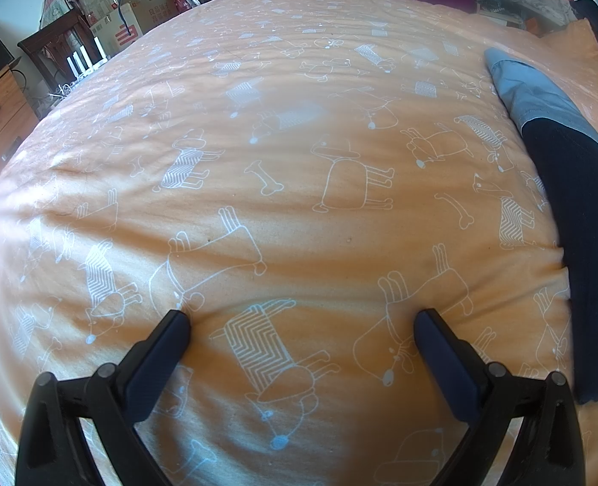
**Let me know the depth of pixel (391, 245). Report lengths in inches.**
Somewhere near 4.1 inches.

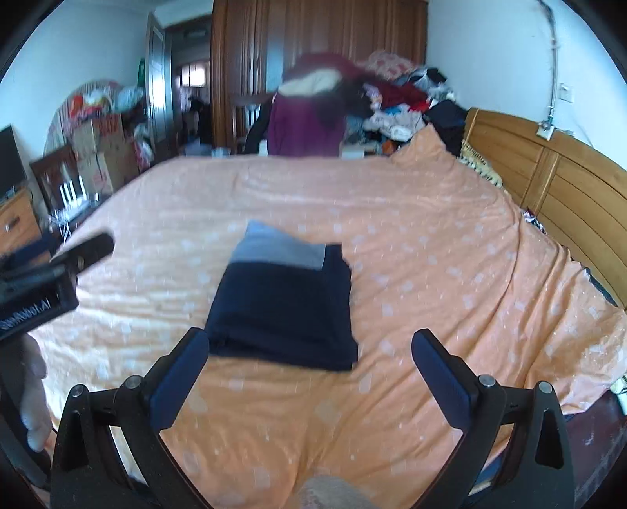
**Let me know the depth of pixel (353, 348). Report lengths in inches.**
Somewhere near 13.8 inches.

